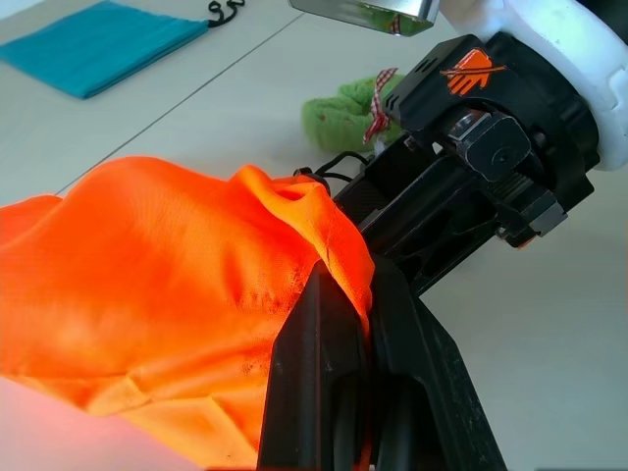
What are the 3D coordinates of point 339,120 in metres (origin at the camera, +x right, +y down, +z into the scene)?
(0.015, -0.068, 0.223)

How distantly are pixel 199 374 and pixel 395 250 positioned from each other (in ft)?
0.221

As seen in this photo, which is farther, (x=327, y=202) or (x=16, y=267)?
(x=16, y=267)

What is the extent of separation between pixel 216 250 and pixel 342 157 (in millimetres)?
132

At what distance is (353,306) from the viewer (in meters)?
0.071

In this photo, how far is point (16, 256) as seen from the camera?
0.413 ft

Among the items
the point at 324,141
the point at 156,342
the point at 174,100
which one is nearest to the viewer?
the point at 156,342

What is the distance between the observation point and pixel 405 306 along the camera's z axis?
0.228ft

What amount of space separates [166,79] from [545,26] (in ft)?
1.018

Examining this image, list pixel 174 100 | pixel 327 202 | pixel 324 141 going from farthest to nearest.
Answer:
pixel 174 100 → pixel 324 141 → pixel 327 202

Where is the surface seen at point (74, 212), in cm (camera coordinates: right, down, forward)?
(-7.9, -0.9, 12.8)

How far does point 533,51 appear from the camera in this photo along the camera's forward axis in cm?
9.4

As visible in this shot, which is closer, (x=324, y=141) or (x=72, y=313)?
(x=72, y=313)

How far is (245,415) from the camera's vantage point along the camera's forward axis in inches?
4.30

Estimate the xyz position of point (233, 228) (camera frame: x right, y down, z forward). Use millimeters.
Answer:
(-23, -3, 111)

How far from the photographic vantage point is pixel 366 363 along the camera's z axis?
65 mm

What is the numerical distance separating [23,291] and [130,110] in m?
0.218

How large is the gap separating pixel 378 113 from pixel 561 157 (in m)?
0.136

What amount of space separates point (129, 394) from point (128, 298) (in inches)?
1.31

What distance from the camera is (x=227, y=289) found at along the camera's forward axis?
0.110m

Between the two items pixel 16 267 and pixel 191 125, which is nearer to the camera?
pixel 16 267

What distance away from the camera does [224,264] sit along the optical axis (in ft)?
0.362

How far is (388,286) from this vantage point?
75 millimetres
